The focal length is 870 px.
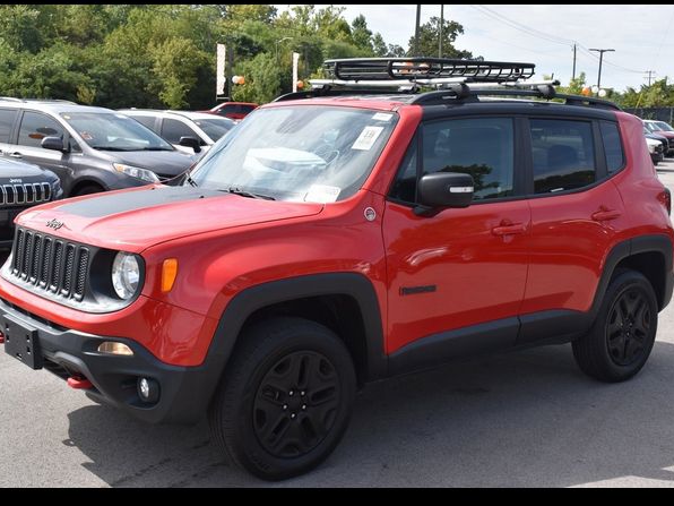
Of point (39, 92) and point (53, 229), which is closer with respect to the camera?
point (53, 229)

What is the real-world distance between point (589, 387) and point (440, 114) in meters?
2.16

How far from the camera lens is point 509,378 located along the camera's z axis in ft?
19.0

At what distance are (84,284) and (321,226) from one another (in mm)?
1108

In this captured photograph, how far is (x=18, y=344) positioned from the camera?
414 centimetres

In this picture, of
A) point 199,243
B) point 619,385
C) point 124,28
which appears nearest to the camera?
point 199,243

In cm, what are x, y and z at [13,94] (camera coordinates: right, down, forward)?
(-1369, -669, 3667)

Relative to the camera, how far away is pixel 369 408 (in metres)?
5.09

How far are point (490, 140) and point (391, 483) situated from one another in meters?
2.01

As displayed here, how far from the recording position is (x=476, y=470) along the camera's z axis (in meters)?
4.22

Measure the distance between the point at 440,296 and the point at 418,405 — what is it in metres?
0.95

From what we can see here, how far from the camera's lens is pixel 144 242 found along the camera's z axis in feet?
12.2

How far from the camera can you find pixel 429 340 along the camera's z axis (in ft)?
14.8

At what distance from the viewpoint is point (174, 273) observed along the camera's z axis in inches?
144

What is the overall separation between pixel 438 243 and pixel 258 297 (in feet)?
3.65

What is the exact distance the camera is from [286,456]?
159 inches

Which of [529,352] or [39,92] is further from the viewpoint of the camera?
[39,92]

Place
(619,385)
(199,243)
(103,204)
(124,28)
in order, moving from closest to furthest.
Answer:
(199,243), (103,204), (619,385), (124,28)

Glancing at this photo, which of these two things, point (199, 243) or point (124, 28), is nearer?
point (199, 243)

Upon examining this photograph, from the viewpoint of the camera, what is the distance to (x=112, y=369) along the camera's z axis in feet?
12.0

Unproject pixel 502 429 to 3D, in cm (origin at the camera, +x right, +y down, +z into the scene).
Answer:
(91, 97, 481)

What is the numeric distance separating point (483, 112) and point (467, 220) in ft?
2.25

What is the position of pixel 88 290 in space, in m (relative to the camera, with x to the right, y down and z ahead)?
(-1.11, 0.17, 3.87)
